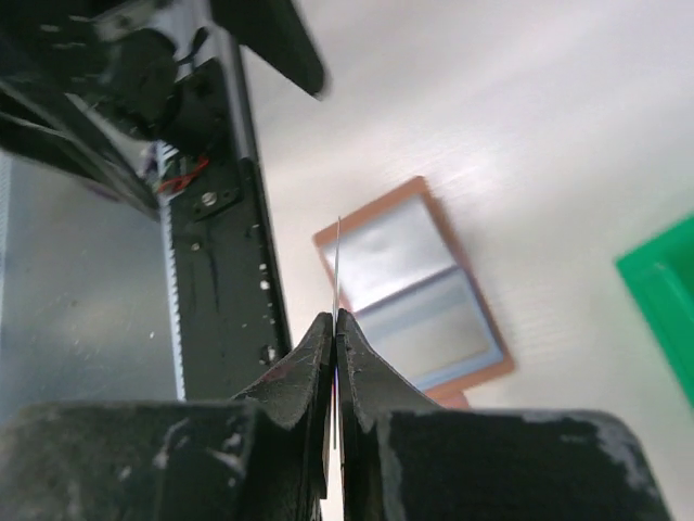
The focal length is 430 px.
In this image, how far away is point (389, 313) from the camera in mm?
327

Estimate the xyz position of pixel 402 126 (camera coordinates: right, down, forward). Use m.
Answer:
(0.049, -0.120, 0.369)

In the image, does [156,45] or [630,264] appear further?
[156,45]

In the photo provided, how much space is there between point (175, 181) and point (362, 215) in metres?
0.258

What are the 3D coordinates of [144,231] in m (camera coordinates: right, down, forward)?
(-0.239, -0.038, 0.500)

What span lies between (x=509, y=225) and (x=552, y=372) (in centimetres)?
10.6

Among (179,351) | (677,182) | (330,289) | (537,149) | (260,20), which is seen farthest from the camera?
(179,351)

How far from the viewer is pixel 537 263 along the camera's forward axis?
29.5 centimetres

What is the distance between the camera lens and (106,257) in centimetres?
52.5

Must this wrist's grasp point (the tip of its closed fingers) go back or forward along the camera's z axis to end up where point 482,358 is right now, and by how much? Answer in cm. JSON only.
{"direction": "forward", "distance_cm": 14.2}

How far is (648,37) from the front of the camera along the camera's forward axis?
0.953ft

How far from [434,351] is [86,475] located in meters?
0.291

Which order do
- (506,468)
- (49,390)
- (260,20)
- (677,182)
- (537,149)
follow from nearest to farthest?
(506,468) → (260,20) → (677,182) → (537,149) → (49,390)

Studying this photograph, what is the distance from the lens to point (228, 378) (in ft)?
1.295

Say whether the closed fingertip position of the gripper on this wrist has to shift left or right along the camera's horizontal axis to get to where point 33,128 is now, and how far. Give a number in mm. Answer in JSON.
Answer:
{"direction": "left", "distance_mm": 118}

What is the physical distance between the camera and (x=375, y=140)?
379mm

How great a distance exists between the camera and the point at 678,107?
27.3cm

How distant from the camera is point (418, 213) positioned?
30.9 cm

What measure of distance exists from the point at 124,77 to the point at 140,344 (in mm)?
271

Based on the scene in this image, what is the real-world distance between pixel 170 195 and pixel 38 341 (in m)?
0.283

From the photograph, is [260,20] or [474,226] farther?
[474,226]

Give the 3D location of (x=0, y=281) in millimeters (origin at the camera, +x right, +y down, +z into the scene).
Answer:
(-524, 27, 636)

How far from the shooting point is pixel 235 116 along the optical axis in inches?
18.05

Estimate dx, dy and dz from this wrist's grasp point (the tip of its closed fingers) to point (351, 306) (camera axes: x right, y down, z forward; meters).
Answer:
(0.008, 0.014, 0.194)

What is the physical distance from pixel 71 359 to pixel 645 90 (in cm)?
63.2

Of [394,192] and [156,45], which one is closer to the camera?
[394,192]

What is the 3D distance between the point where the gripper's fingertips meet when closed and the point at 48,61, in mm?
157
